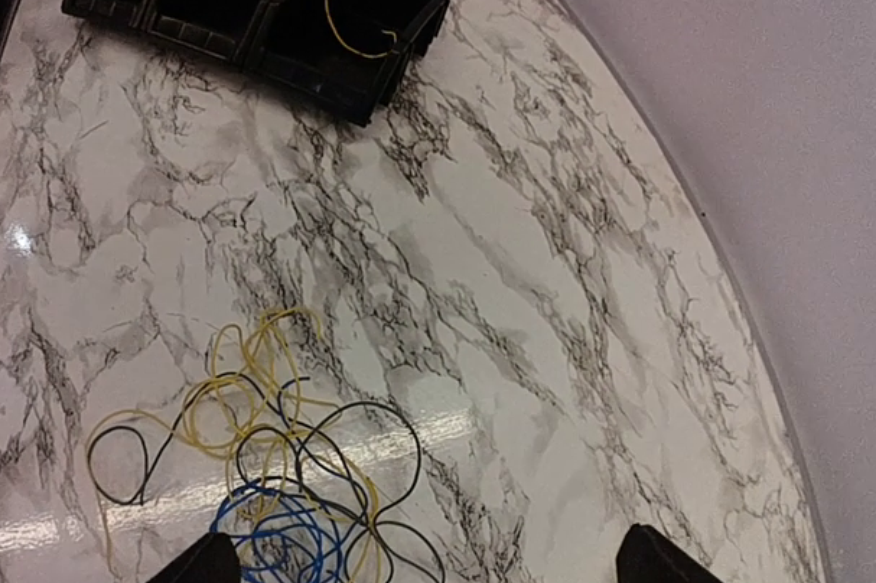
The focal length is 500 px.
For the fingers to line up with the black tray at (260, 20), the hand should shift 13.6 centimeters to the left.
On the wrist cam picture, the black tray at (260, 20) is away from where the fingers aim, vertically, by 15.1 centimeters up.
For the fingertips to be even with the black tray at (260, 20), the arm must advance 35.2 centimeters.
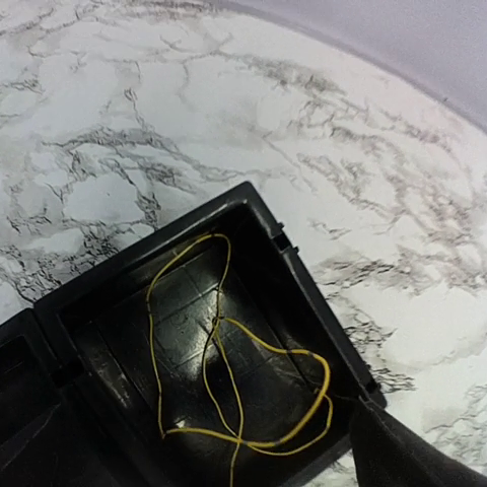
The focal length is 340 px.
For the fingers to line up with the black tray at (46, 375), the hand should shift 7.4 centimeters to the left.
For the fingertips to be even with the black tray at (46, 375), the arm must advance 3.6 centimeters.
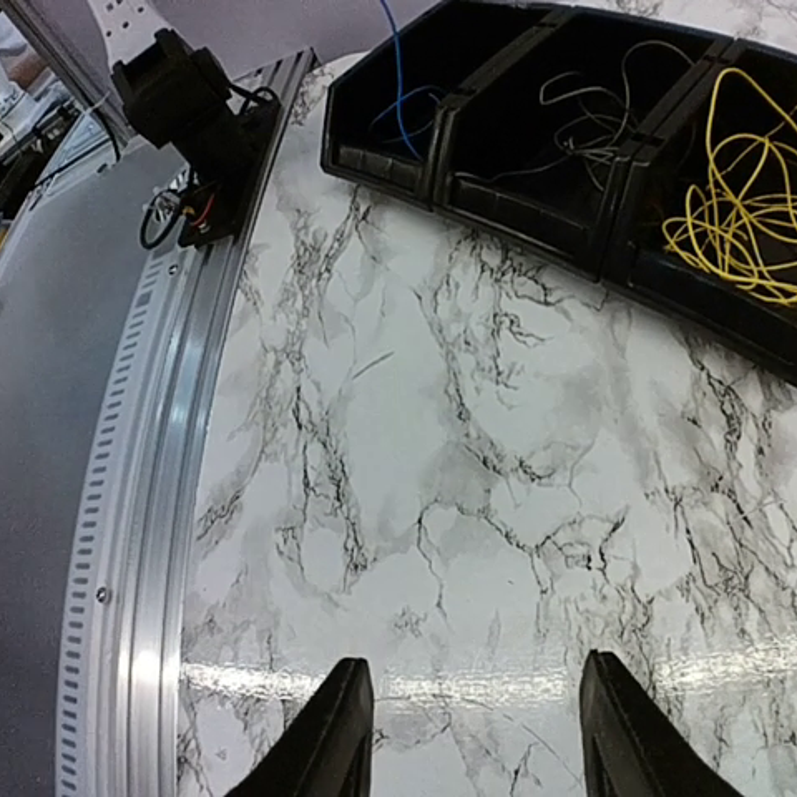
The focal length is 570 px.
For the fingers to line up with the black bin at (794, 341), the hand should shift 14.1 centimeters to the right.
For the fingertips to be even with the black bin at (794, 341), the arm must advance 15.0 centimeters.
